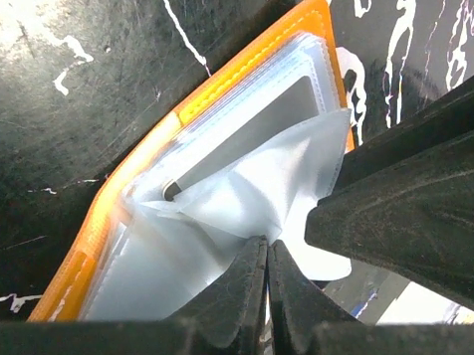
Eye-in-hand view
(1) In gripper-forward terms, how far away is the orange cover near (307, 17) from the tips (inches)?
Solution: 1.8 inches from the fingertips.
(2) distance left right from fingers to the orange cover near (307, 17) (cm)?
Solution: 1.3 centimeters to the right, more or less.
